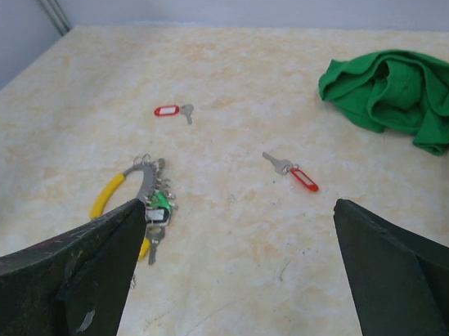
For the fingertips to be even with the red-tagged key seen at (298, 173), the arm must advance 18.6 cm.
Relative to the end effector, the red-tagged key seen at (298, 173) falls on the right.
